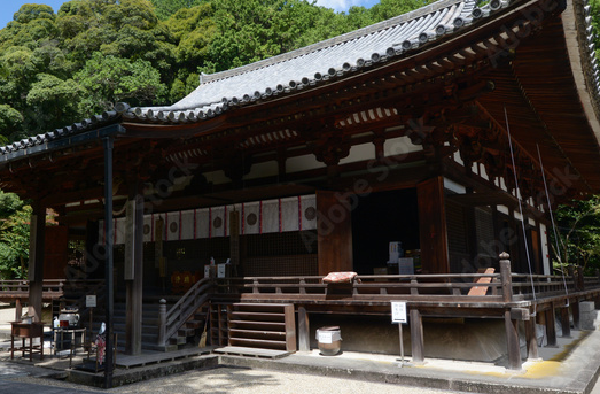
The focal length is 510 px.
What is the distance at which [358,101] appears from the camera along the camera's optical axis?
8.96m

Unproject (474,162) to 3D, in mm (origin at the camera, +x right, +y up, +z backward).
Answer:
(3696, 733, -11592)

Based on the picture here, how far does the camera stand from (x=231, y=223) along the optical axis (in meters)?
11.3

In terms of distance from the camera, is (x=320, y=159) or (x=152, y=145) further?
(x=320, y=159)

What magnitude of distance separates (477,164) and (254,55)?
21.4m

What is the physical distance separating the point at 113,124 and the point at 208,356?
14.4 feet

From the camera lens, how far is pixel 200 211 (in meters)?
11.8

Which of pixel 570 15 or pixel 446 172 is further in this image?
pixel 446 172

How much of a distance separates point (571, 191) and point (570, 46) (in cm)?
1359

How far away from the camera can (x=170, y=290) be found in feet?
40.9

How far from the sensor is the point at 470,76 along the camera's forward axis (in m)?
8.31

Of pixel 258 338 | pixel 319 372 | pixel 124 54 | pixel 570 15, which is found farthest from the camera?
pixel 124 54

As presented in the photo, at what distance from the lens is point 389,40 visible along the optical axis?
1344 cm

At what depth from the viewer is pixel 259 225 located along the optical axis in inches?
425

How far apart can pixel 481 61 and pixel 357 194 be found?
3.45 metres

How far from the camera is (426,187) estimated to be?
9.34 metres

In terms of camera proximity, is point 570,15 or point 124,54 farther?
point 124,54

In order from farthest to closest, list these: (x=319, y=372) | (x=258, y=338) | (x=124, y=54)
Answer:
(x=124, y=54) > (x=258, y=338) > (x=319, y=372)

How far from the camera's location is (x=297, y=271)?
10581 millimetres

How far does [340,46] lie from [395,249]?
23.5 ft

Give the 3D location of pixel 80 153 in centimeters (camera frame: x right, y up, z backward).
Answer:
(-377, 75, -826)

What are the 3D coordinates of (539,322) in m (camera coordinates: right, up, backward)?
(4.80, -2.57, -10.96)

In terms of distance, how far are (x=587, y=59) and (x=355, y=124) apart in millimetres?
3769
